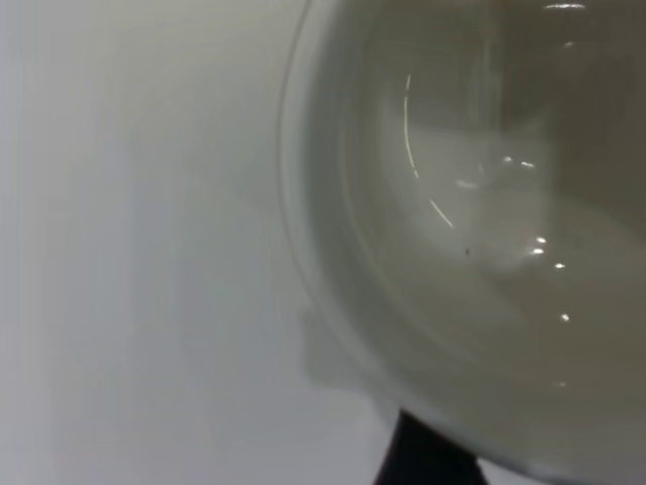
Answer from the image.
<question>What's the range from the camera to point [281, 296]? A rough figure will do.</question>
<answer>0.20 metres</answer>
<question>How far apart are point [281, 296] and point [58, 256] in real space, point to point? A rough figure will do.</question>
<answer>0.08 metres</answer>
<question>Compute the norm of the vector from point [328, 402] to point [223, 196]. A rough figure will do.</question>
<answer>0.08 metres</answer>
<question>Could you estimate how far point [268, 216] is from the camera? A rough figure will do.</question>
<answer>0.19 metres</answer>
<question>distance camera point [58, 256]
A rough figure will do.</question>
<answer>0.22 metres</answer>
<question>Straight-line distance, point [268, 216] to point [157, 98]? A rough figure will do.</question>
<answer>0.05 metres</answer>
